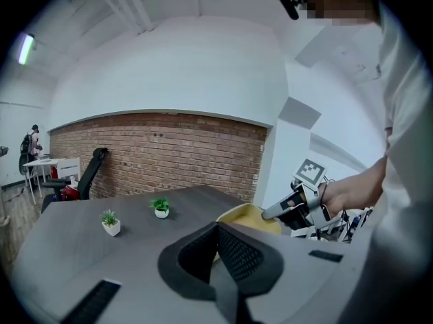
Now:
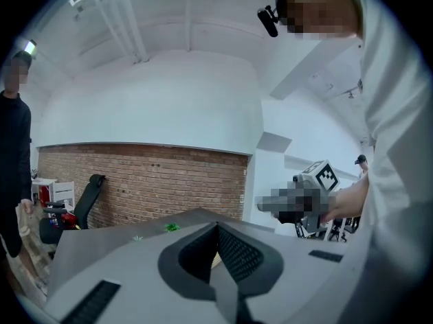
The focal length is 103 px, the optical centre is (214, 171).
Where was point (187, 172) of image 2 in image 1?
[193, 143]
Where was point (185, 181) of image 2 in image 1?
[190, 153]
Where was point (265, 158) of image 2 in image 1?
[288, 133]
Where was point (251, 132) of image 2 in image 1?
[273, 100]
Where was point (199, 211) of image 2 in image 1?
[204, 189]
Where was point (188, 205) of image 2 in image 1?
[192, 181]
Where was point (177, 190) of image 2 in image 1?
[181, 163]
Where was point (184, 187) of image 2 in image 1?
[189, 160]
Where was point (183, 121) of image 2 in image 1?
[189, 83]
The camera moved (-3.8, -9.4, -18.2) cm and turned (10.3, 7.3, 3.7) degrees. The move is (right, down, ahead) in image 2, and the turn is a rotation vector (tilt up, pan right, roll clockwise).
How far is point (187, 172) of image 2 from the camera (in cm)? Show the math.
Match in image 1: (193, 143)
Lens distortion: small
Without the rotation = (193, 143) rotated by (-10.3, -7.3, -3.7) degrees = (179, 163)
Disparity in y = 163 - 172 = -9 px, too small to triangulate
Depth ≈ 116.9 cm
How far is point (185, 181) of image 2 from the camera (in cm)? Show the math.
Match in image 1: (190, 153)
Lens distortion: small
Without the rotation = (190, 153) rotated by (-10.3, -7.3, -3.7) degrees = (176, 173)
Disparity in x = 176 - 185 = -9 px, too small to triangulate
Depth ≈ 116.2 cm
